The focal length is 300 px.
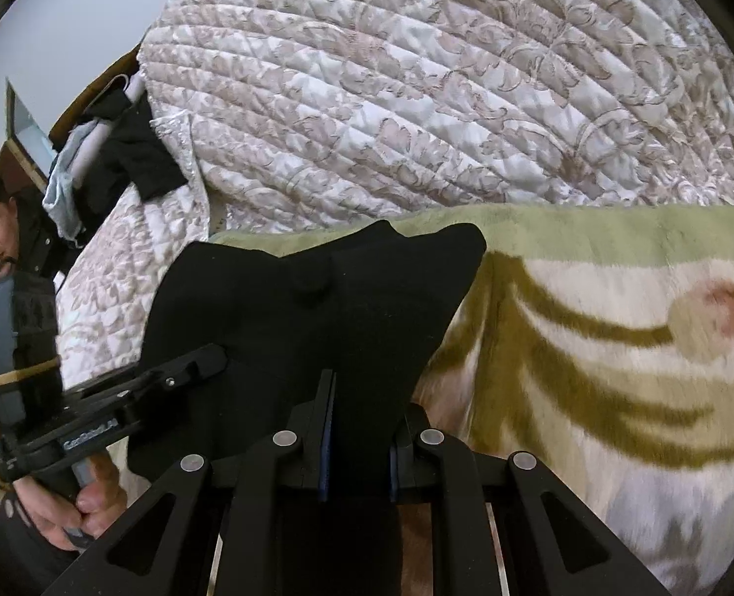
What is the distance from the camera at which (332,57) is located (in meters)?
0.23

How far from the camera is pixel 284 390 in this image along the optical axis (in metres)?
0.14

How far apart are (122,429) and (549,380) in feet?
0.73

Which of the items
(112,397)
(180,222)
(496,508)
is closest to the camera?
(496,508)

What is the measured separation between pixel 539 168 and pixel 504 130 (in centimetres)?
4.7

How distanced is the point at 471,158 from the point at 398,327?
0.21 metres

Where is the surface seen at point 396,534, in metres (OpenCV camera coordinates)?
(0.011, 0.084, 0.084)

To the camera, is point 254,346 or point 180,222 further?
point 180,222

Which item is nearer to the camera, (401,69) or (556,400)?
(556,400)

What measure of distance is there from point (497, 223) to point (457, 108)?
0.11 meters

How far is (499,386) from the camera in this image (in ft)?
0.53

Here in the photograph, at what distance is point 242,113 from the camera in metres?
0.30

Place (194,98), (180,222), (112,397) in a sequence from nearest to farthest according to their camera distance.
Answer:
1. (112,397)
2. (194,98)
3. (180,222)

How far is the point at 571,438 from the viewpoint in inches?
4.89

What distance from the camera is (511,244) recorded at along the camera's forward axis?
0.685 feet

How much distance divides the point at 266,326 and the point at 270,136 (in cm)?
26.2

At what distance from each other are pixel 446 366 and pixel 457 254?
2.72 inches

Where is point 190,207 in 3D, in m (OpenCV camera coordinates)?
(-0.275, -0.144, 0.403)

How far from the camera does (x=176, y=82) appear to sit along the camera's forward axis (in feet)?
0.97

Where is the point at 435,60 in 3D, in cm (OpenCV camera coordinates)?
(6.4, -21.5, 20.7)

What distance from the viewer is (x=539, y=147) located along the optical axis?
216mm

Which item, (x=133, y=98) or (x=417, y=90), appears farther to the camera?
(x=133, y=98)

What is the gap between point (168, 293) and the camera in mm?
176
